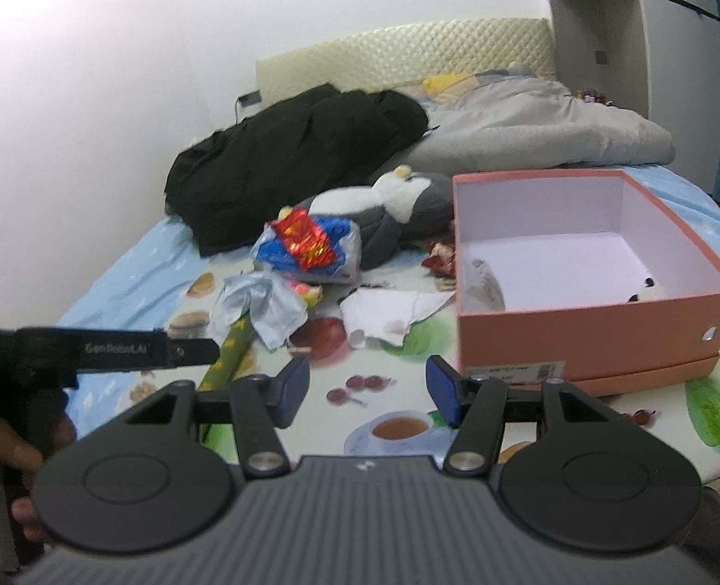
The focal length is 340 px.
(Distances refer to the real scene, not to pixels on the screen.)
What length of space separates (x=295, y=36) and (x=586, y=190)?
199.9 cm

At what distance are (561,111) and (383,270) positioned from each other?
3.381 ft

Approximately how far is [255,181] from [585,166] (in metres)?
0.83

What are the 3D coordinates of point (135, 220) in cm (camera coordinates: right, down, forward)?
(-112.4, -34.5, 142.0)

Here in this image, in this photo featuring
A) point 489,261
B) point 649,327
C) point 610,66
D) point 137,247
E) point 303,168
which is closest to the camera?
point 649,327

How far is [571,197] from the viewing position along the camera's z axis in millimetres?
469

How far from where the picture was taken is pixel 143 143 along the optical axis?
143.0 centimetres

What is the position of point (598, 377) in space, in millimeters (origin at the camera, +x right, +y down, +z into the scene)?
(219, 81, 254)

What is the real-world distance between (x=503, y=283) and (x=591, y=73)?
2006 millimetres

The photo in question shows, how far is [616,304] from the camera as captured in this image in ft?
0.69

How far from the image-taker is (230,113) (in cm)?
199.0

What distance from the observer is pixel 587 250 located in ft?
1.51

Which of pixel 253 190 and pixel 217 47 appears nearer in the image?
pixel 253 190

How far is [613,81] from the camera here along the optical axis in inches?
53.09

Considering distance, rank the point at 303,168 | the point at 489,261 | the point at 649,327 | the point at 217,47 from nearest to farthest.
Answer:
1. the point at 649,327
2. the point at 489,261
3. the point at 303,168
4. the point at 217,47

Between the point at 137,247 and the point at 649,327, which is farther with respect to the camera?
the point at 137,247

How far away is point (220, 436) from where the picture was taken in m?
0.34

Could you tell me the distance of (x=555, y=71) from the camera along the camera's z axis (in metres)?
1.44

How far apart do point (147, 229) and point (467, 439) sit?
1.85 metres

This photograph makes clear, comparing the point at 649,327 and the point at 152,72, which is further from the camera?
the point at 152,72

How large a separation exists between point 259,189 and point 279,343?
1.283 feet

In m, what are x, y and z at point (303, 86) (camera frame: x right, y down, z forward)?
(-0.346, -1.237, 1.783)

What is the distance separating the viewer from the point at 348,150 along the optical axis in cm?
66.5
